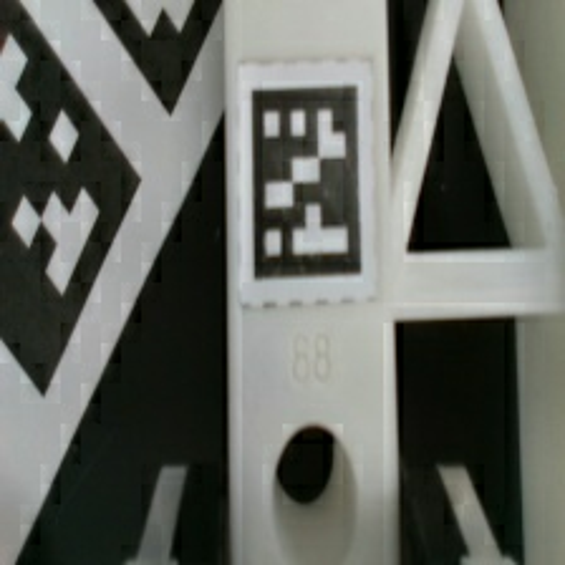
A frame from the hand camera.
Need depth of the surface at (127, 122) from the camera. Roughly is fine. Answer in a sentence.
The camera is 11 cm from the surface at (127, 122).
Could you estimate how far the surface at (59, 361) is from the camera? Roughly is fine. Answer in a sentence.
I'd estimate 12 cm.
How far is the surface at (293, 457) from me, looking through this camera? Roughly is fine. Tell me briefly.
About 12 cm from the camera.
Range to the surface at (76, 528)? Roughly is fine. Tell me briefly.
12 cm from the camera.
Depth to the surface at (114, 132), please. Roughly is fine. Tell me briefly.
Around 11 cm.
Give me the direct distance from the surface at (59, 228) to the surface at (293, 457). Roughly is fine. Tell me briefly.
Roughly 8 cm.
